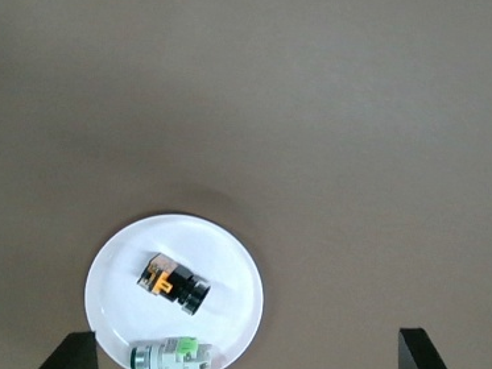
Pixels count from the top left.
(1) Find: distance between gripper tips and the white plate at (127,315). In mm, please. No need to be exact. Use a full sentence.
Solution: Distance from the claw tips to the white plate is estimated at 427 mm.
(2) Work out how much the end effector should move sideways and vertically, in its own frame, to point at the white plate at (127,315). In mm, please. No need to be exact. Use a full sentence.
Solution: To center the white plate at (127,315) on the tool axis, the gripper moves 151 mm to the left and 158 mm down.
